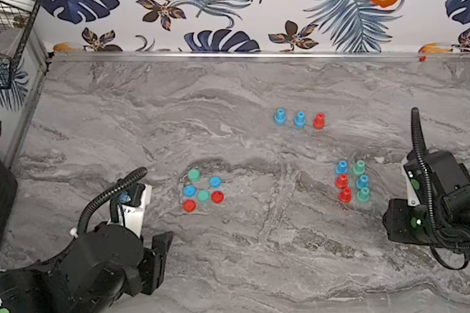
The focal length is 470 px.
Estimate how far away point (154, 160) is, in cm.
103.6
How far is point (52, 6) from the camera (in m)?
1.164
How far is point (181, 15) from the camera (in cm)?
118.9
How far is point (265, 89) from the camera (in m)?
1.169
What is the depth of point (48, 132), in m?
1.093
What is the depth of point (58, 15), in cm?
118.9
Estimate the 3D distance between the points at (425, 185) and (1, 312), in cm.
51.7
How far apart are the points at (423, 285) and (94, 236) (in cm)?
65.2
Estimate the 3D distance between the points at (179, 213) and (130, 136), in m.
0.231
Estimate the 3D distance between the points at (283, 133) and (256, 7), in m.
0.325
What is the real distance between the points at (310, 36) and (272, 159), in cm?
38.0
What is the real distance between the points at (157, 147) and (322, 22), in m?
0.527
